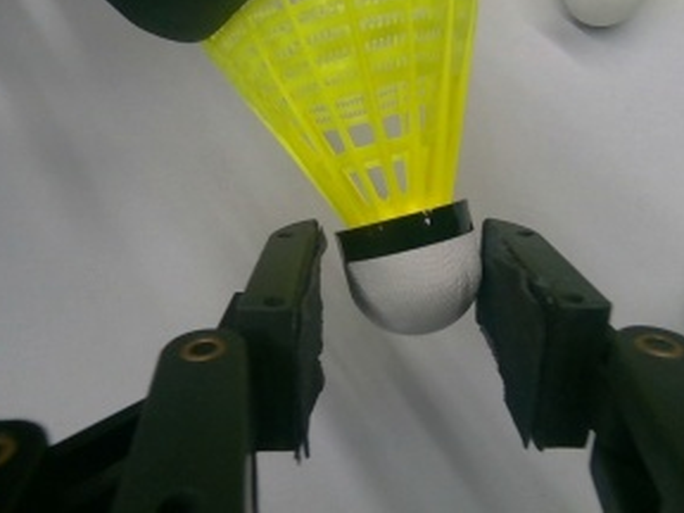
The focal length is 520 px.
<question>Test: the cork width greater than 4 centimetres?</question>
<answer>no</answer>
